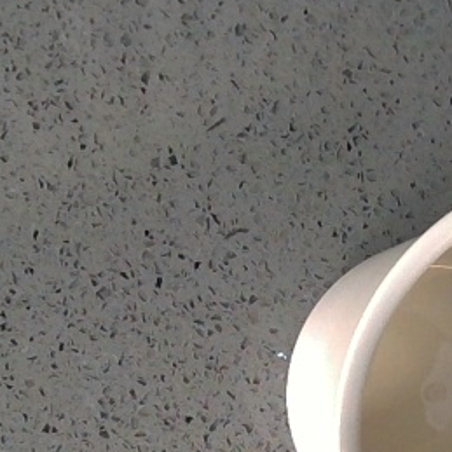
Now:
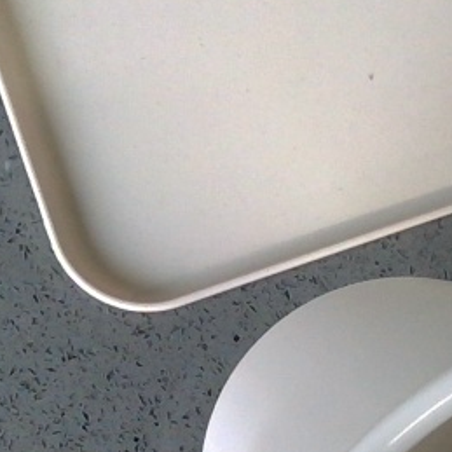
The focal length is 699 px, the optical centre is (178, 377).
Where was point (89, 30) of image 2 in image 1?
out of view
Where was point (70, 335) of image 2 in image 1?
out of view
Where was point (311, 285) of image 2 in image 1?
out of view
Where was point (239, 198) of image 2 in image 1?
out of view
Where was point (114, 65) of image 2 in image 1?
out of view
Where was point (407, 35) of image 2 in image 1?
out of view
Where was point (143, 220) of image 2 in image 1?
out of view
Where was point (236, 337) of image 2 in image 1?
out of view
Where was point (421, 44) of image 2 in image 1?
out of view
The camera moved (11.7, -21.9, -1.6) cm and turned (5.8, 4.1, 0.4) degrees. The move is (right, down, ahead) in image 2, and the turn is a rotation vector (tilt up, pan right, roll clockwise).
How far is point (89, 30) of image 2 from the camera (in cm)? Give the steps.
Same point in image 1: out of view, so can't triangulate
Depth ~ 25.3 cm
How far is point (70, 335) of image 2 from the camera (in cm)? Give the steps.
Same point in image 1: out of view, so can't triangulate
Depth ~ 24.2 cm
